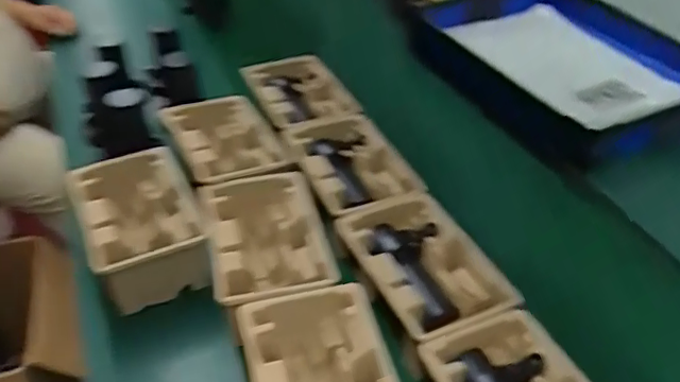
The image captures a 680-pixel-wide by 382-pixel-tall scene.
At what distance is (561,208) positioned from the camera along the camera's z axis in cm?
125.8

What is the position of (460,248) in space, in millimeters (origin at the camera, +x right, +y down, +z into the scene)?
(159, 76, 793)

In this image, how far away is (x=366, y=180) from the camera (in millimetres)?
957

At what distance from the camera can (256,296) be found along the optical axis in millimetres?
705

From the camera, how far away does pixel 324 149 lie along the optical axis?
953mm

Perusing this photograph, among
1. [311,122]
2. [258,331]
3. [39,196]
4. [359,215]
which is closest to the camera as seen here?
[258,331]

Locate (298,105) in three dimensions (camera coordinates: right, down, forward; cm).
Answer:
(-7.7, -15.6, 109.6)

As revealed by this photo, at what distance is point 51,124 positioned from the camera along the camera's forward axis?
1.284 m

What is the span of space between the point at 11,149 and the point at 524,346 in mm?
1083

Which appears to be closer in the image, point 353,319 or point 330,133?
point 353,319

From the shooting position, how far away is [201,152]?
903 mm

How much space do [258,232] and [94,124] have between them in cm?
34.7

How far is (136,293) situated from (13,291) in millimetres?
743

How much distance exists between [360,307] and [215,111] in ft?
1.558

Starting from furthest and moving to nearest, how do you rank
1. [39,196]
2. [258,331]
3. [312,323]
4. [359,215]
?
[39,196] → [359,215] → [312,323] → [258,331]

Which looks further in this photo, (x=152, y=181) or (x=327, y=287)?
(x=152, y=181)

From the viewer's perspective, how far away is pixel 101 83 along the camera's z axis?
947 millimetres

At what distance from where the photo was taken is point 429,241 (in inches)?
31.50

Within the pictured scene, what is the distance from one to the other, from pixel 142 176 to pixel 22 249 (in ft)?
1.919

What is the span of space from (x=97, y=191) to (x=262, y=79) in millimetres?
366

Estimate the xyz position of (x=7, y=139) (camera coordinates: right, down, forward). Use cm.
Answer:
(-69.5, -10.8, 125.6)

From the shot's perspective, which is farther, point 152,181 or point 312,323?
point 152,181

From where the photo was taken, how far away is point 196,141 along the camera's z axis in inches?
36.49
